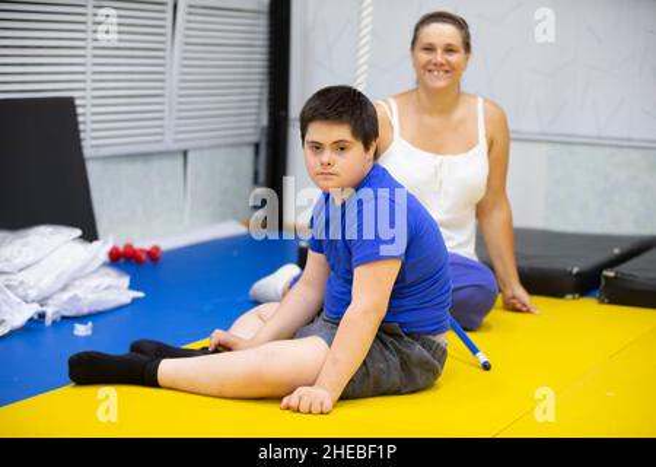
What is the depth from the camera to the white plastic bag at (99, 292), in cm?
362.1
